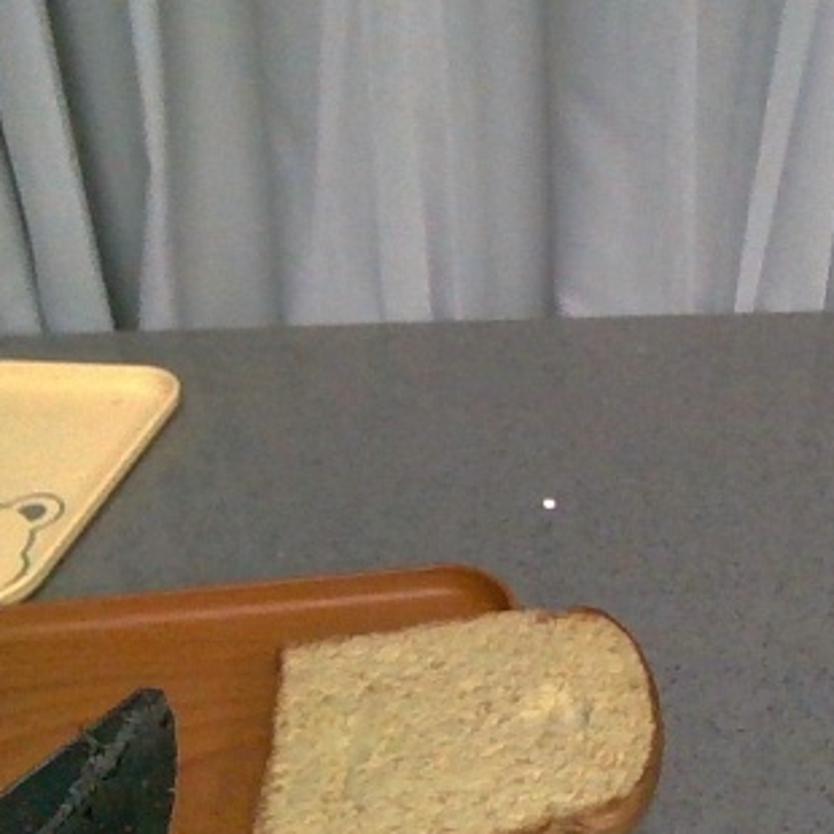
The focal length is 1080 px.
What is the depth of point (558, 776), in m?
0.358
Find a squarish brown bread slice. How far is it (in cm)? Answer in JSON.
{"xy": [447, 757], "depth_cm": 37.1}
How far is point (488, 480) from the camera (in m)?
0.563
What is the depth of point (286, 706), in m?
0.403
